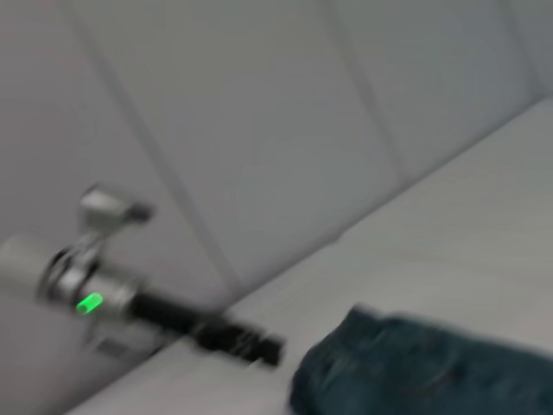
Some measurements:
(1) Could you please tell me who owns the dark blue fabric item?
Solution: I'm sorry, but I can't tell from the photo who owns the dark blue fabric item.
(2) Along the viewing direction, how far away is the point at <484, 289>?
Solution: Around 555 millimetres.
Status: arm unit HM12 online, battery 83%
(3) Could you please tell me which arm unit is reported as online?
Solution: The arm unit reported as online is HM12.
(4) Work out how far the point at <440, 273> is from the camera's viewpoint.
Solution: It's about 627 millimetres away.
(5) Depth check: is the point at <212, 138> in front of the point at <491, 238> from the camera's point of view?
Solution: No
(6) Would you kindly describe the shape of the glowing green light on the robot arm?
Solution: The green light looks like a short, slanted bar with rounded ends.
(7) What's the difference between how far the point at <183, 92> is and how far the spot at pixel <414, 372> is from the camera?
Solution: It's 307 millimetres farther away.
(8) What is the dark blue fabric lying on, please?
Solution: A plain, whitish flat surface
